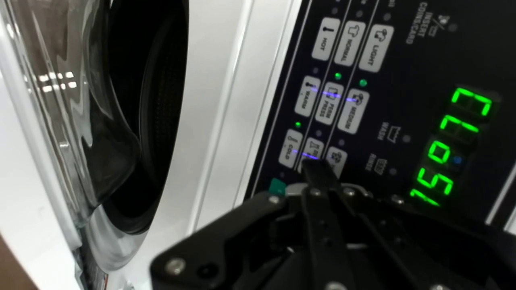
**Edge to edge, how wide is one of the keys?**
1.1 centimeters.

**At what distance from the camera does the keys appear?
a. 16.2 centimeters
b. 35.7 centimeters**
a

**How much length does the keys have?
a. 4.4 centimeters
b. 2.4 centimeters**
b

